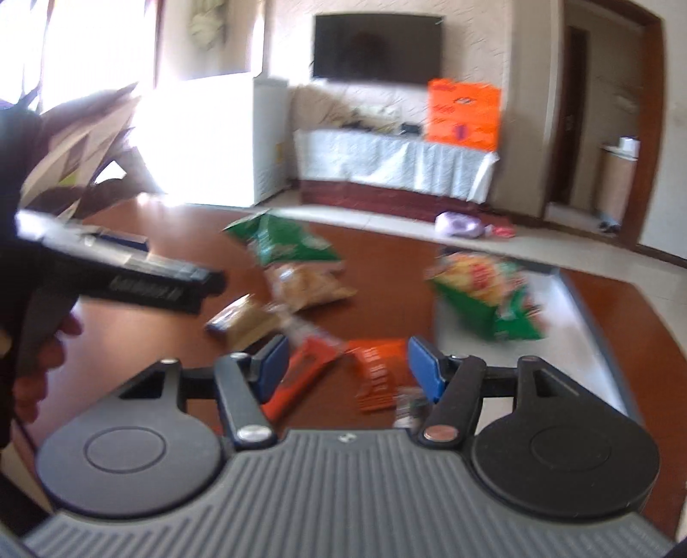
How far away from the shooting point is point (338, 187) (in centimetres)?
204.6

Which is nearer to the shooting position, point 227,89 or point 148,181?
point 148,181

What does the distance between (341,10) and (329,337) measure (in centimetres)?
250.0

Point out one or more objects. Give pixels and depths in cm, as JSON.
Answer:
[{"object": "grey tray", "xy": [594, 329], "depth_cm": 25.0}]

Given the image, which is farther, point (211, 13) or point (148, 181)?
point (211, 13)

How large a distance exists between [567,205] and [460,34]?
231.3cm

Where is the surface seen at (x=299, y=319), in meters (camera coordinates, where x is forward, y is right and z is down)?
(0.318, -0.052, 0.055)

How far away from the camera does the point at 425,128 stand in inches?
81.61

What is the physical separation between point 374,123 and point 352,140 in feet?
1.479

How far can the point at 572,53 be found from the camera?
2.244 meters

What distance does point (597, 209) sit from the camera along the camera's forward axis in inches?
107.75

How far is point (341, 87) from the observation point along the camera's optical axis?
2.119 meters

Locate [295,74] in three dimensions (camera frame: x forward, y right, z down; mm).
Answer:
(2153, -428, -1497)

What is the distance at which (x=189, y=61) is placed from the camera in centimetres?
200.4

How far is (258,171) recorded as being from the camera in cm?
198.6

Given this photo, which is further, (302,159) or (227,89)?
(302,159)

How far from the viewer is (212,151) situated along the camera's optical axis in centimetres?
191.4

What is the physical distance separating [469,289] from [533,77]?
87.88 inches
